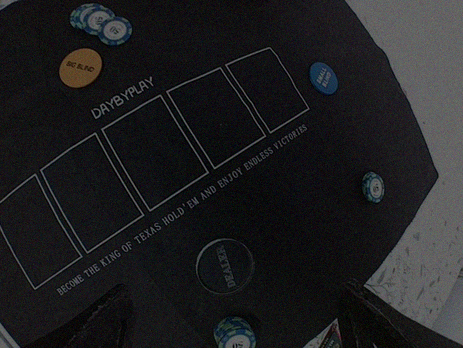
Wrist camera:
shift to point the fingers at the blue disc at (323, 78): right by 12cm, then up by 7cm
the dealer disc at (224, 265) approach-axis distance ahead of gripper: 11cm
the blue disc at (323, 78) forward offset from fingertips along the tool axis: 27cm
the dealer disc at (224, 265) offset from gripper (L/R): left by 1cm
